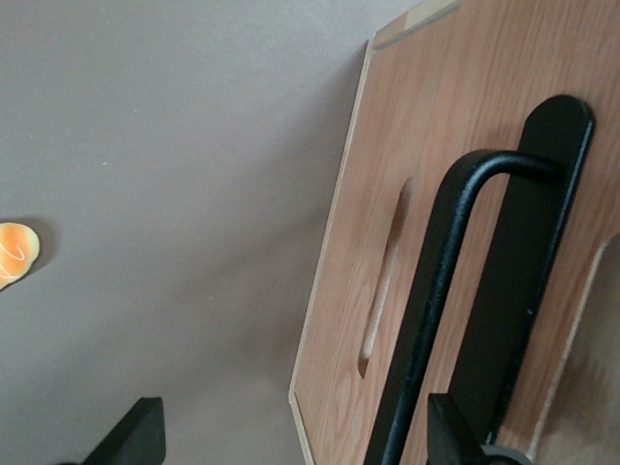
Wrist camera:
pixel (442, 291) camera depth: 14.3 centimetres
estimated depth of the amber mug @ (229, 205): Amber mug not visible
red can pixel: Not found
